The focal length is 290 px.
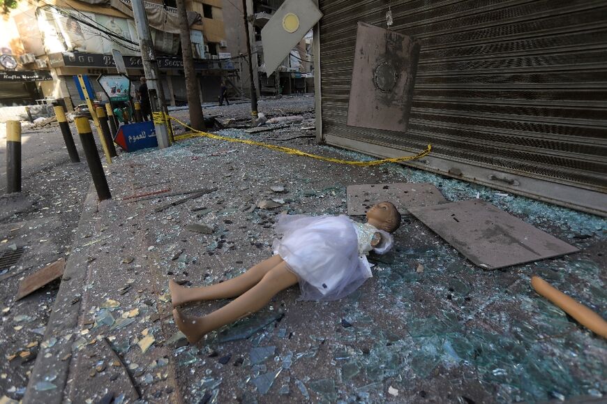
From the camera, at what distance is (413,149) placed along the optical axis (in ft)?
15.9

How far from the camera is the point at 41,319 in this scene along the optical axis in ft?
7.50

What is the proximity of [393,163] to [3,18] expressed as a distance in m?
30.3

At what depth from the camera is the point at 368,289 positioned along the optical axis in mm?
2186

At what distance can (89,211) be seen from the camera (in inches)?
154

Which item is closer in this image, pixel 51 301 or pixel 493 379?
pixel 493 379

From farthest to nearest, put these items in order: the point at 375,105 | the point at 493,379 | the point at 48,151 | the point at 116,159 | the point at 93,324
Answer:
the point at 48,151 → the point at 116,159 → the point at 375,105 → the point at 93,324 → the point at 493,379

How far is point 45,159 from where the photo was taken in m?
7.51

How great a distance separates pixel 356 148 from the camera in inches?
239

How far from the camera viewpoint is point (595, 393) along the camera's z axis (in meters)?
1.38

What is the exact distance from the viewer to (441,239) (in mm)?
2814

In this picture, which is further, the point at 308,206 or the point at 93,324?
the point at 308,206

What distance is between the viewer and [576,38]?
289cm

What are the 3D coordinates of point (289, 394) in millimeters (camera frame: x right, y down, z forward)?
(-69, 982, 1485)

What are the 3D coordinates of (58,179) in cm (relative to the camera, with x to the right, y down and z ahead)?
(-488, -45, 582)

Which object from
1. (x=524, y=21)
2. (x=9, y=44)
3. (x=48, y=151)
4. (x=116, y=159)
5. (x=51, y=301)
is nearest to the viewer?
(x=51, y=301)

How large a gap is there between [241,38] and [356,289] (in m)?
33.5

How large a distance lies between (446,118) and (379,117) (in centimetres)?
98

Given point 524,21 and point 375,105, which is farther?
point 375,105

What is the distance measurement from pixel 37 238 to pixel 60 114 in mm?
3141

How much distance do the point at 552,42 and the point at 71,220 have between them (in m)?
6.22

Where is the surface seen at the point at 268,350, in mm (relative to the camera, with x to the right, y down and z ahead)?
(-205, 883, 1731)

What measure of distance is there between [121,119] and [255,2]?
15511 millimetres
